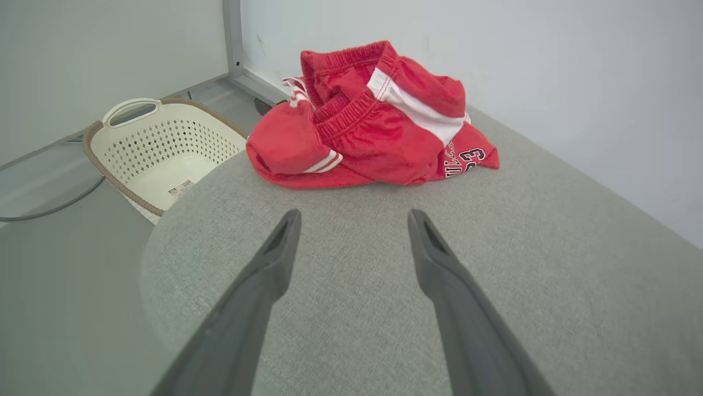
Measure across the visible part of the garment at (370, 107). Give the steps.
Real span ≈ 11.2 cm
Opposite edges: (368, 44), (373, 182)
Span in the image = √((373 − 368)² + (182 − 44)²) = 138 px
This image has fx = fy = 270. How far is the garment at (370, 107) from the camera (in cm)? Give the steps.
Depth = focal length × real span / span in the image = 270 × 11.2 / 138 = 21.9 cm
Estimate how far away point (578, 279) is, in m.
0.243
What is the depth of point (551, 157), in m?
0.373
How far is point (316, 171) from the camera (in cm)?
22.6
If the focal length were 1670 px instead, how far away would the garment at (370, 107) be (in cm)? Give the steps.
Depth = focal length × real span / span in the image = 1670 × 11.2 / 138 = 135.5 cm
